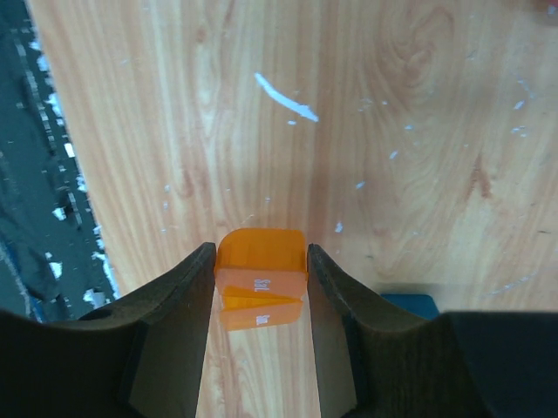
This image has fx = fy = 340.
Prompt: Of the point at 545,108 and the point at 14,204, which sits deeper in the scene?
Response: The point at 14,204.

Prompt: distance from the point at 386,173 to the point at 14,204 (cm)?
Response: Roughly 20.6 centimeters.

Prompt: How much distance separates the camera from the point at 386,173 (cm)?
Response: That's 16.3 centimeters.

Prompt: Judge whether the point at 153,46 lies more than 8 centimeters away from the camera.
Response: Yes.

Prompt: At what distance from the camera does the point at 220,103 appear (cm)?
Response: Close to 15.5 centimeters.

